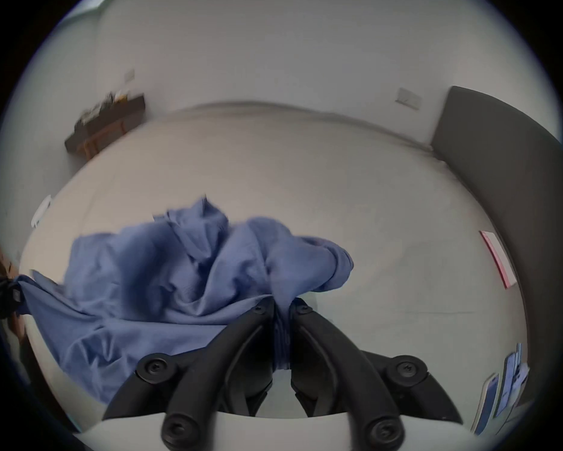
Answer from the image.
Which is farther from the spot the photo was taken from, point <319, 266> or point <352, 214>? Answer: point <352, 214>
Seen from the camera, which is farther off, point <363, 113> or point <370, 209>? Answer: point <363, 113>
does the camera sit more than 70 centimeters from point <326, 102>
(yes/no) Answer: Yes
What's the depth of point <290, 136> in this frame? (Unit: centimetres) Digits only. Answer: 49.6
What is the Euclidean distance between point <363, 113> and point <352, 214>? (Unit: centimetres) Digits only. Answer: 96.2
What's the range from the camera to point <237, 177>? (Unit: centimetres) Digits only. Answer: 32.7
